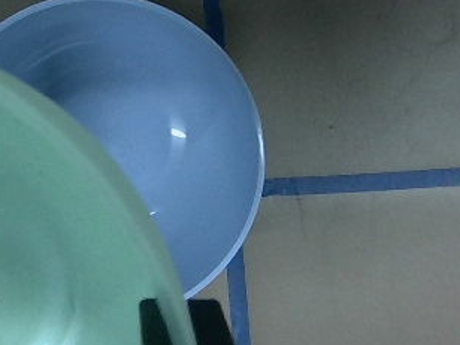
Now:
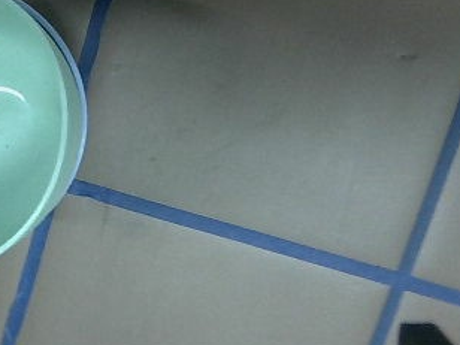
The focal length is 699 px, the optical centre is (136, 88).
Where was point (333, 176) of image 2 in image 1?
out of view
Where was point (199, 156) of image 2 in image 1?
[383, 104]
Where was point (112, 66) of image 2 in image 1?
[248, 40]
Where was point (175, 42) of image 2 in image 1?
out of view
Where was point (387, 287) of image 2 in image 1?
out of view
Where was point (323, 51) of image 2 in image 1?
out of view
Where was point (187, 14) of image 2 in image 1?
out of view
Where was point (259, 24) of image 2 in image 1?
out of view
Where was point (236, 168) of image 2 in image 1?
[431, 102]
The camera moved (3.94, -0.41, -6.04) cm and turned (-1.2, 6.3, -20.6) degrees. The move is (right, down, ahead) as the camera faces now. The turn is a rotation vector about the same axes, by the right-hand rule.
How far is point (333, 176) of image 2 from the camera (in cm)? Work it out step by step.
Same point in image 1: out of view, so can't triangulate
Depth ≈ 43.7 cm
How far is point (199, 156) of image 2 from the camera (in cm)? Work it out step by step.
Same point in image 1: (383, 104)
Lens distortion: small
Corrected for the turn = (383, 104) rotated by (1.2, -6.3, 20.6) degrees = (283, 159)
Disparity in x = 283 − 199 = 84 px
Pixels from centre = 283 − 136 = 147 px
Depth = (focal length × move right − pixels from centre × move ahead) / disparity = (699 × 3.94 − 147 × (-6.04)) / 84 = (2754.06 − (-887.88)) / 84 = 3641.94 / 84 = 43.4 cm
